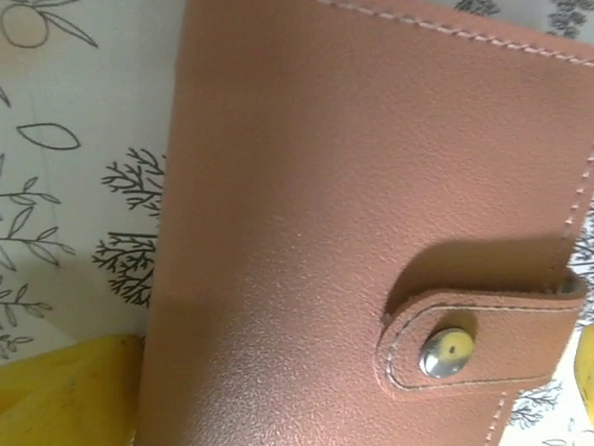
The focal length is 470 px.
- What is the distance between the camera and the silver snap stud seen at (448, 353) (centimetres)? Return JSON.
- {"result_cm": 7.9}
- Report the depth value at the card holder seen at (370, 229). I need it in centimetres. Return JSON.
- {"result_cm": 7.4}
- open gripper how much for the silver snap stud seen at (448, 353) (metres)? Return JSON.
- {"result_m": 0.010}
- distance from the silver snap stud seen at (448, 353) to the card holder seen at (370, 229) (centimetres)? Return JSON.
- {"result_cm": 2.6}
